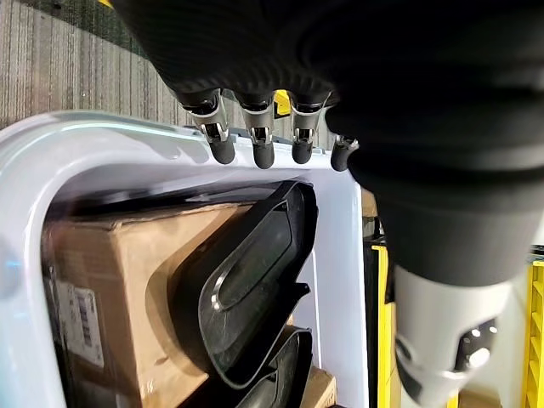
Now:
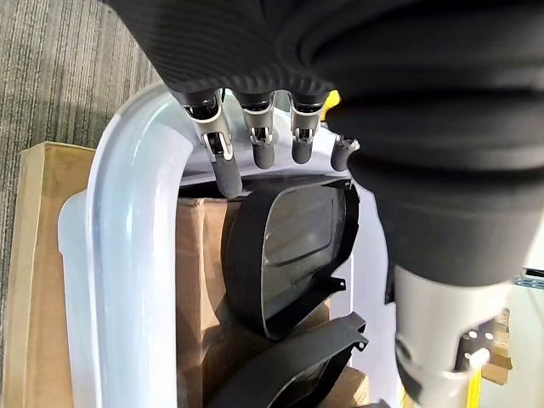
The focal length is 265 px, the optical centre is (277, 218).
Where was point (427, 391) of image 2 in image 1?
on the gripper
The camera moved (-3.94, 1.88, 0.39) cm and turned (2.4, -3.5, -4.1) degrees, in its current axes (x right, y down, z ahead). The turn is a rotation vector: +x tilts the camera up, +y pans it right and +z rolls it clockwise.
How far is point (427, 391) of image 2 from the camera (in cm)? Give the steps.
Same point in image 1: it moves with the camera, so can't triangulate
Depth by eye ≈ 7.0 cm
